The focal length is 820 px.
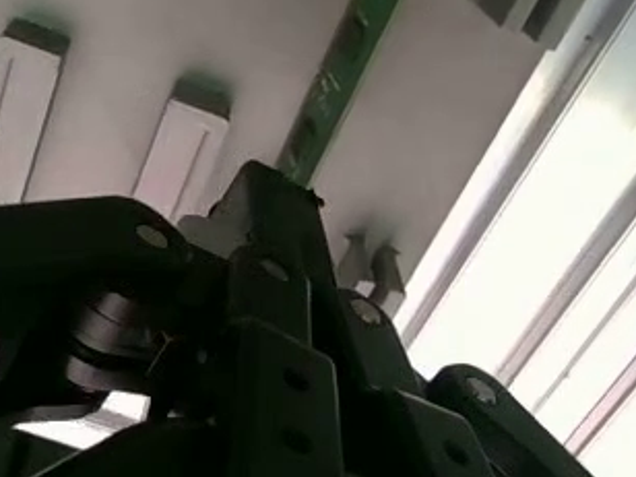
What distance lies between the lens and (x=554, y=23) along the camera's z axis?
202 mm

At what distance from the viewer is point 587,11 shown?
0.762ft

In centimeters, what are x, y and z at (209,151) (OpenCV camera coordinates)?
(-3.0, -2.4, 22.4)

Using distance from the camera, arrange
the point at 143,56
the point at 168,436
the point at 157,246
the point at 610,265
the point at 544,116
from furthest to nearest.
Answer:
the point at 610,265
the point at 544,116
the point at 143,56
the point at 157,246
the point at 168,436

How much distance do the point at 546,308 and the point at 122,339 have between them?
195mm

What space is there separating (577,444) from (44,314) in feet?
0.833

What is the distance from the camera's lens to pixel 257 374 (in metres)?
0.092

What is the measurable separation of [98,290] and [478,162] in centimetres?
16.0

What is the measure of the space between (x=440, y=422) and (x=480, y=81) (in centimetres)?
14.7

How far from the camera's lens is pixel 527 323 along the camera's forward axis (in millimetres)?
282

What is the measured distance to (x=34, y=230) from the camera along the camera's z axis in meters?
0.101

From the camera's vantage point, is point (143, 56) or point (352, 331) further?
point (143, 56)

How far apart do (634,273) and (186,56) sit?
0.518 feet

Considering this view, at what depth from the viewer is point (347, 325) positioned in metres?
0.125

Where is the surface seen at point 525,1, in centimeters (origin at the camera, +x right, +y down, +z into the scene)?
(4.8, -5.5, 20.0)

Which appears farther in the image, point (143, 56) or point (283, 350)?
point (143, 56)

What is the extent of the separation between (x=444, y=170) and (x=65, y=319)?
158mm

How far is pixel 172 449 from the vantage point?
0.085 meters

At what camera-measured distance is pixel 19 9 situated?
211 millimetres

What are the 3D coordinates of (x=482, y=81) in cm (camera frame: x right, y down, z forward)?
(4.4, -4.3, 23.2)

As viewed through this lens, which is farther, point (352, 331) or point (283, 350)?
point (352, 331)

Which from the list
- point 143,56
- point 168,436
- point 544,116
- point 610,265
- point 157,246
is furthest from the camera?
point 610,265

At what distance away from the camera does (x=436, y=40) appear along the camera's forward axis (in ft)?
0.739
